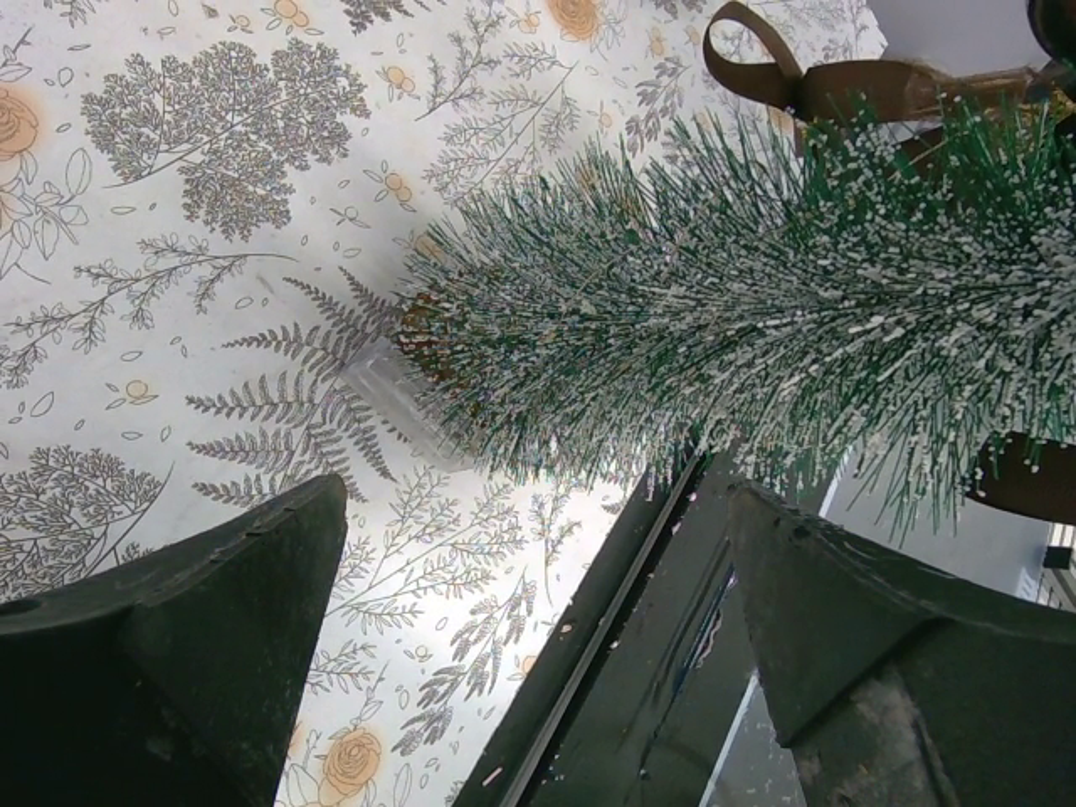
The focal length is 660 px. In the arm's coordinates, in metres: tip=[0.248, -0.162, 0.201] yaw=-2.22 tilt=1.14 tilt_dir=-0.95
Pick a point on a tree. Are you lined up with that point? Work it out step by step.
Tree: at (748, 301)
Spot straight below the gripper: (311, 508)
Error right in the picture ≈ 0.056 m
Error up in the picture ≈ 0.053 m
Picture right, in the arm's axes = (cos(yaw), sin(yaw)) = (cos(-2.22), sin(-2.22)) = (-0.605, -0.797)
Picture up, in the arm's axes = (-sin(yaw), cos(yaw)) = (0.797, -0.605)
Move = error right · picture right + error up · picture up = 0.056 · (-0.605, -0.797) + 0.053 · (0.797, -0.605) = (0.008, -0.077) m
New position = tip + move = (0.248, -0.162) + (0.008, -0.077) = (0.256, -0.239) m
Distance to move = √(0.008² + (-0.077)²) = 0.077 m
Lined up (within 0.02 m)? 0.077 ≥ 0.02, so no
